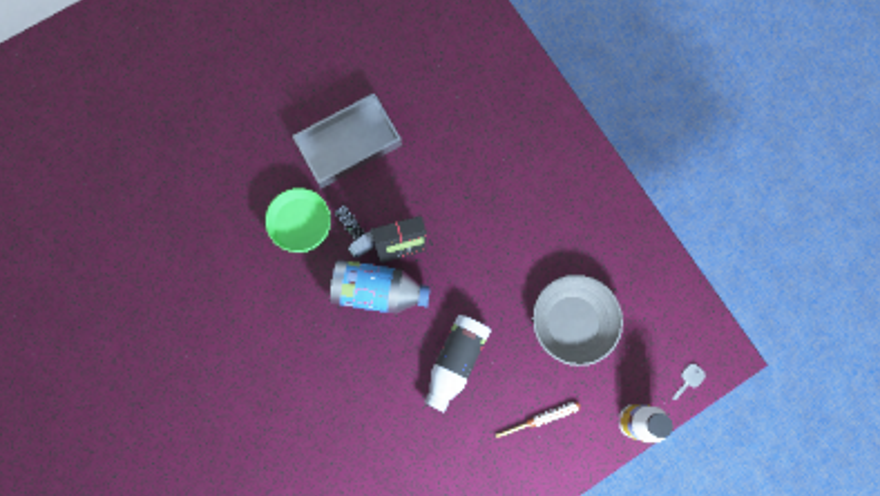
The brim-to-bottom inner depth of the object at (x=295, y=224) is 29 millimetres.
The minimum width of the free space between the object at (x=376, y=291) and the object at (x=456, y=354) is 44 millimetres.
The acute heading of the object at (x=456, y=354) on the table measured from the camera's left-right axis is 64°.
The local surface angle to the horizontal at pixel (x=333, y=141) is 1°.
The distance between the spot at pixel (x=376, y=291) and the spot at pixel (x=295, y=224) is 170 millimetres.
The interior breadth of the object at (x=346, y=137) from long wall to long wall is 74 millimetres.
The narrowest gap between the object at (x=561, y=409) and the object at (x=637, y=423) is 57 millimetres.
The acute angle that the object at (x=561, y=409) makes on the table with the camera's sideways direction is 20°.
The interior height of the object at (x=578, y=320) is 35 millimetres.
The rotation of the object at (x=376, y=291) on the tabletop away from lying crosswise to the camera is 9°.
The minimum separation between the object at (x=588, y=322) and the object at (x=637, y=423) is 75 millimetres.
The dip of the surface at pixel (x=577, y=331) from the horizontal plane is 0°.
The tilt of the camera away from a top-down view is 10°.
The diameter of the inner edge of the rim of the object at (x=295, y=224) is 89 millimetres.
